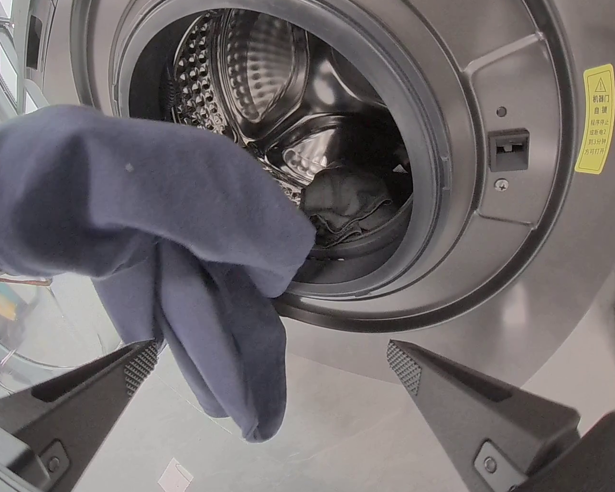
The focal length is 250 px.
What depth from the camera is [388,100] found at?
4.40 inches

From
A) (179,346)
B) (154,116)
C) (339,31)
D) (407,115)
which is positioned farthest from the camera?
(154,116)

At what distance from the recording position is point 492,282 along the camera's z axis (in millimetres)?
177

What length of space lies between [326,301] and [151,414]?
677mm

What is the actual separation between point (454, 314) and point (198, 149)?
248 millimetres

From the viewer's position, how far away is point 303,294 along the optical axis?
315 millimetres

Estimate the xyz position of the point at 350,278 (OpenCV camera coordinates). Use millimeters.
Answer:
(47, 35, 271)

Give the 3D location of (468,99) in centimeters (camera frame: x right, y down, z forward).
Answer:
(8.1, -6.8, 9.9)

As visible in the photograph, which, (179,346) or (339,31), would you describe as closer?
(339,31)

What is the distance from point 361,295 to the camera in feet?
0.88

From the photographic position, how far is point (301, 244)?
0.477 ft

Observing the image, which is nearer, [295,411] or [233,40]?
[233,40]

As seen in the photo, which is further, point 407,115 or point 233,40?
point 233,40

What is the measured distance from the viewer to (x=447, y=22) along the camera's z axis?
2.99 inches

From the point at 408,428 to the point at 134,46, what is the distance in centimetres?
63.5

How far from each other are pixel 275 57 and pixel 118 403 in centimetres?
49.1

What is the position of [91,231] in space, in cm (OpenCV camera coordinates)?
(-9.0, -0.4, 8.0)

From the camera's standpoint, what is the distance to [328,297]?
0.30m

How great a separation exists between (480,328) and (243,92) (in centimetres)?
54.7

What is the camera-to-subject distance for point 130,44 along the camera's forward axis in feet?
0.40

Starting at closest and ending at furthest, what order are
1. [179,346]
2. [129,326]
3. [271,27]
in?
1. [129,326]
2. [179,346]
3. [271,27]

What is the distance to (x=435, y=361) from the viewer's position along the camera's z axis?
8.2cm

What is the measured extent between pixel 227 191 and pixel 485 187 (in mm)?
142
